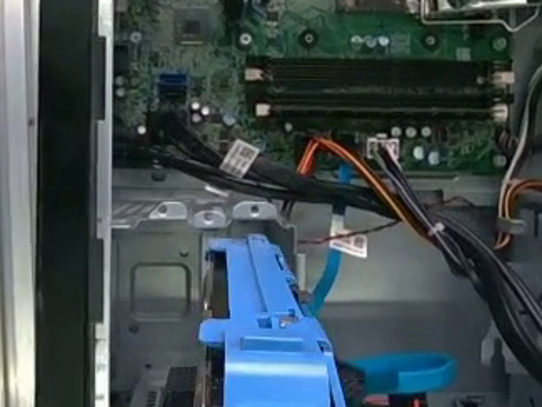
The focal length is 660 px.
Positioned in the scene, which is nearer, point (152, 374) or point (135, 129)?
point (135, 129)

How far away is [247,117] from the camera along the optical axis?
1.309 ft

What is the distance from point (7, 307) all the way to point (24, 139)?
10.8 cm

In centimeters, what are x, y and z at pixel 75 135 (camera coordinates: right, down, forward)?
(-7.2, -2.5, 23.8)

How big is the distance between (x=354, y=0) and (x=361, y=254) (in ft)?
0.510

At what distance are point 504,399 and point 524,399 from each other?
25mm

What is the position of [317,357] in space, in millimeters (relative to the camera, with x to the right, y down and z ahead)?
(8, 27, 122)

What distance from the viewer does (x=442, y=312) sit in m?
0.440

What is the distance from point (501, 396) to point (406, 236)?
11.8cm

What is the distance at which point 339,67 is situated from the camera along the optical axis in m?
0.397

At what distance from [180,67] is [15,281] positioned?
17.1 centimetres

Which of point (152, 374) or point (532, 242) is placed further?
point (152, 374)

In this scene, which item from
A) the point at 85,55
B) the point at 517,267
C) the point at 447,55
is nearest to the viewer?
the point at 85,55

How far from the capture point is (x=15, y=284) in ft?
1.355

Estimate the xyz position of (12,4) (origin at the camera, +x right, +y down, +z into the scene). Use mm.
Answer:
(-164, -126, 399)

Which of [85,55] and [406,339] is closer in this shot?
[85,55]

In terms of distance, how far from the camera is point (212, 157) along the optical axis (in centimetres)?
34.0

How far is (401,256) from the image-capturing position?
436mm

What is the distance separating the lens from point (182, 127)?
348mm

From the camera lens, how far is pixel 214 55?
39.6 cm

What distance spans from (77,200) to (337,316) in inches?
9.24

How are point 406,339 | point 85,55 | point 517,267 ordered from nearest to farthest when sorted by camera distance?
point 85,55 → point 517,267 → point 406,339

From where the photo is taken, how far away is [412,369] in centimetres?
25.8
